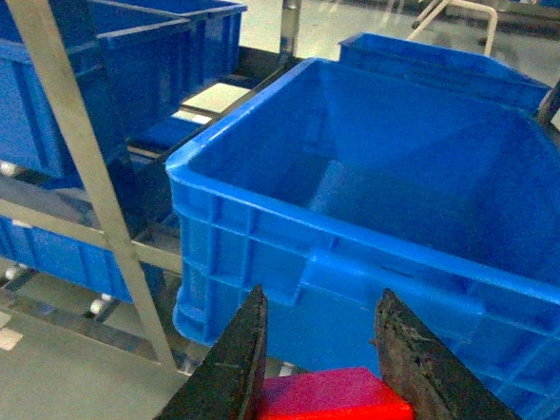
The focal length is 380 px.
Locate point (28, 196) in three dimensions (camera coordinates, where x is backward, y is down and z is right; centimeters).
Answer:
(-49.2, -1.8, -32.4)

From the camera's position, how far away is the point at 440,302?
0.209 m

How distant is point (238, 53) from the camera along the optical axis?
1.022 meters

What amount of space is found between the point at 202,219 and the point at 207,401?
19.4cm

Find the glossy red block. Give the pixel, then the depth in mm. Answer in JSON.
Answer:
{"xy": [332, 404], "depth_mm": 74}

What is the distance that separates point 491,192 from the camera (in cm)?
55.2

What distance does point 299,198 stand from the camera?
56.0 centimetres

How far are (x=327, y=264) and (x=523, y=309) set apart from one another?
0.113 meters

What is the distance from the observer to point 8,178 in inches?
20.20

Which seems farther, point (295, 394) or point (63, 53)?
point (63, 53)

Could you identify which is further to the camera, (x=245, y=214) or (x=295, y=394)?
(x=245, y=214)

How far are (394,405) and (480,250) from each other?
19.92 inches

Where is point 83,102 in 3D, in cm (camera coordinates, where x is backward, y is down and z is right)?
(-32.8, -9.3, -16.9)

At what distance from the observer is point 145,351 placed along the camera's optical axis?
2.587 ft

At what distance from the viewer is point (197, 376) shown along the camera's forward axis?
68mm

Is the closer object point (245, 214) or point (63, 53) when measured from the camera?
point (245, 214)

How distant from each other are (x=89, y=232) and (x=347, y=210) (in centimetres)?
34.4

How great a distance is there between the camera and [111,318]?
102.5cm
